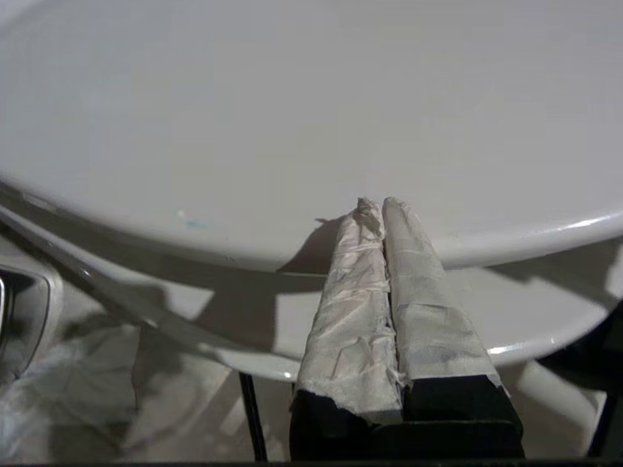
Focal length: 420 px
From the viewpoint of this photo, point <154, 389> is 77 cm away.
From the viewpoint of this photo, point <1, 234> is 73 cm away.
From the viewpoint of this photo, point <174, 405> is 77 cm away.
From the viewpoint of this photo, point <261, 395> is 81 cm away.
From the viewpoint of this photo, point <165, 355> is 78 cm away.
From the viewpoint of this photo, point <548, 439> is 56 cm away.
